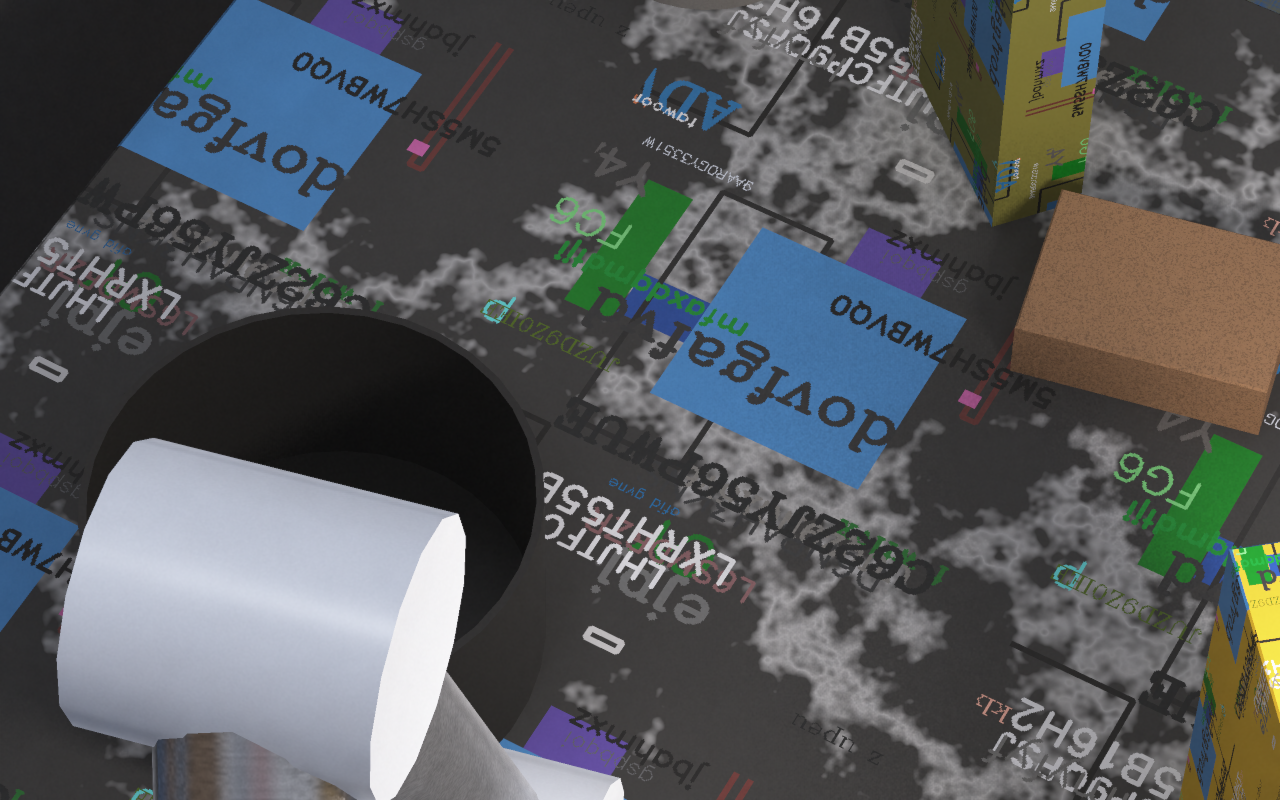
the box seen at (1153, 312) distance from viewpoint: 1.64 m.
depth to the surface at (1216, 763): 1.45 m.
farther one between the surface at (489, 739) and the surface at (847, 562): The surface at (847, 562).
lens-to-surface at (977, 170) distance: 1.69 m.
